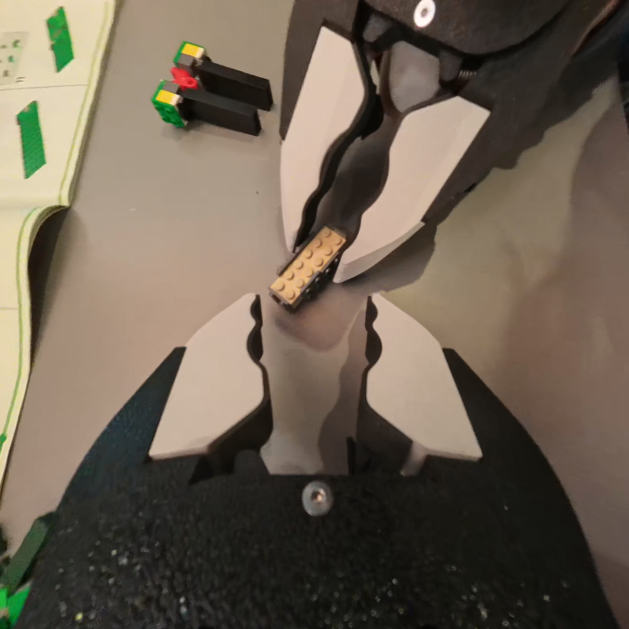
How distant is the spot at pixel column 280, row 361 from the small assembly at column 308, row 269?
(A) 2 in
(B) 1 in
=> A
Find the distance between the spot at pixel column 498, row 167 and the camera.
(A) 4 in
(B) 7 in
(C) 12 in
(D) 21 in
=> B
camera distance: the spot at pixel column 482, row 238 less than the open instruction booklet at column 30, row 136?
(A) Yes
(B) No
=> A
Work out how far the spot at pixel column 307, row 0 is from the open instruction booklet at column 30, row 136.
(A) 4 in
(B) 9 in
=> B
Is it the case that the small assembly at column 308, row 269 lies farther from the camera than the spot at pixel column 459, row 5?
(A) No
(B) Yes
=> B
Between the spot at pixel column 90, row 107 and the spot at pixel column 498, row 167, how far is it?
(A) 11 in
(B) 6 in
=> A
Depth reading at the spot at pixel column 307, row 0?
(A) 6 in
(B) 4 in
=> B
